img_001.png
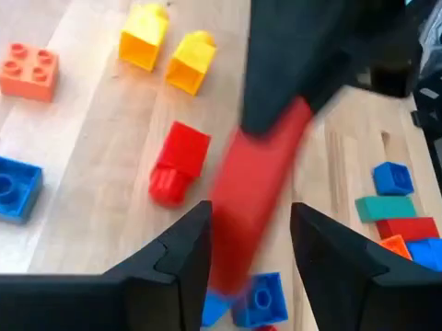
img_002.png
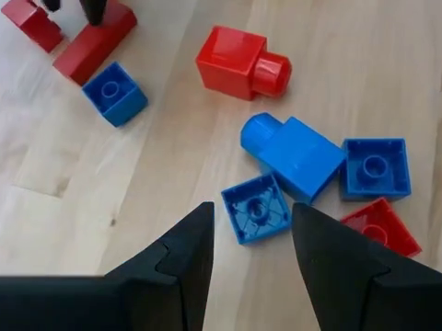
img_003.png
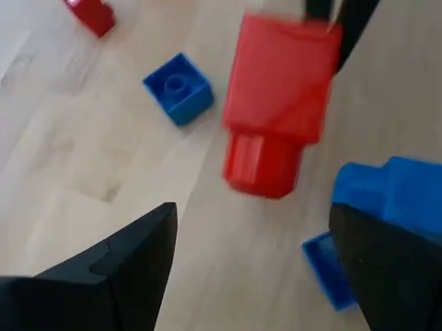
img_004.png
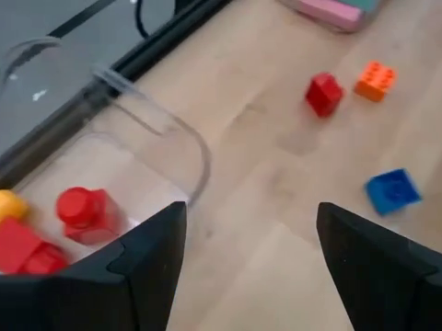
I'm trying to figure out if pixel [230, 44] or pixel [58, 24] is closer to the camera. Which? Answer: pixel [230, 44]
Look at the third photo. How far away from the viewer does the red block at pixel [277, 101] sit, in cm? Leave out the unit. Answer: 9.4
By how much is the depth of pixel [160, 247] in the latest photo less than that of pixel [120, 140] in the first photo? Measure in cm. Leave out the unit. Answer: 15.4
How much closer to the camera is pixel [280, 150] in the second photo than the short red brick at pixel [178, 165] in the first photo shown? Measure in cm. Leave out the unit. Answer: 4.3
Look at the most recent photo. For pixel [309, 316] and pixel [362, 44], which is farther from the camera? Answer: pixel [362, 44]
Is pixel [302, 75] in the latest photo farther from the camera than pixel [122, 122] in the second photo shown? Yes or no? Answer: yes
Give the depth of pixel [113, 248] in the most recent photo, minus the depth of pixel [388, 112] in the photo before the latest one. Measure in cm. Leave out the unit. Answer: -10.3
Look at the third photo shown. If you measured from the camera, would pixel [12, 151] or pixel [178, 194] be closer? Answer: pixel [178, 194]
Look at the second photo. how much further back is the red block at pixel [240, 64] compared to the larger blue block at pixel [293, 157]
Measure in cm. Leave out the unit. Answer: 2.5
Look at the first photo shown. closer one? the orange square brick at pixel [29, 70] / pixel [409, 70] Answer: pixel [409, 70]
